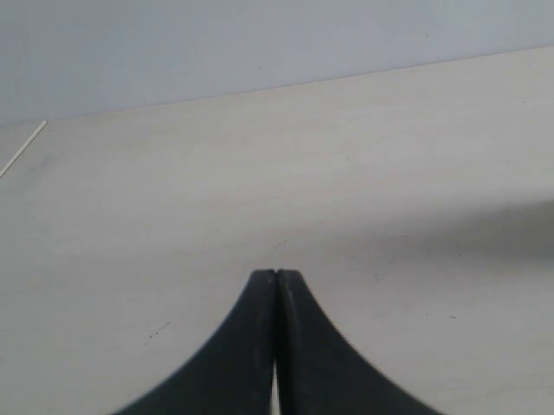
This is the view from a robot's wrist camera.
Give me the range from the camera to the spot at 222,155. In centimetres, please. ~52.1 centimetres
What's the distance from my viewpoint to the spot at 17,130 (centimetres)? ~67.3 centimetres
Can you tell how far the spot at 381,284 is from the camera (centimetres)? ~32.8 centimetres
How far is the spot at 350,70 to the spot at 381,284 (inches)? ~16.3 inches
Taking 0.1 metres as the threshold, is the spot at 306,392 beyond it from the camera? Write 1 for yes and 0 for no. 0
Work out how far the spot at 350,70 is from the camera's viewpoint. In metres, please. ~0.654 metres
